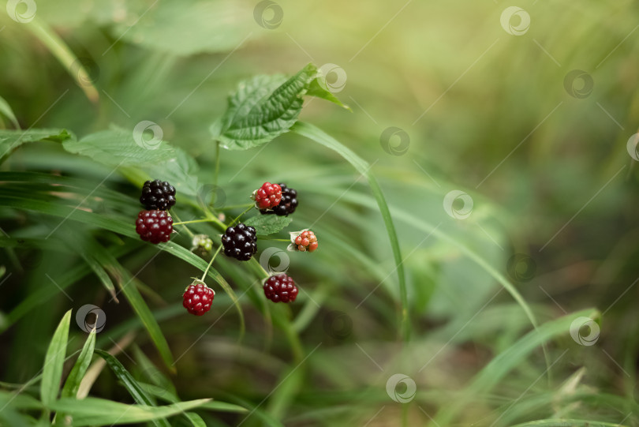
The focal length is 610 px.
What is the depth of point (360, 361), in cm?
36.8
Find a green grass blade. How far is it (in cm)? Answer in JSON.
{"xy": [379, 200], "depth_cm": 23.6}
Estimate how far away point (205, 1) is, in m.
0.351
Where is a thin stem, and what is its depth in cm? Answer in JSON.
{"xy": [216, 163], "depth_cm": 22.3}
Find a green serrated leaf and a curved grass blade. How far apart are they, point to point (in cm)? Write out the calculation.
Green serrated leaf: at (124, 147), depth: about 21.4 cm
Curved grass blade: at (462, 249), depth: about 26.5 cm
Gap in the image plane: about 13.6 cm
Depth gap = 26.5 - 21.4 = 5.1 cm
Straight-line distance = sqrt(gap in the image plane^2 + depth gap^2) = sqrt(13.6^2 + 5.1^2) = 14.5 cm
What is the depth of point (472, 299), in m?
0.358
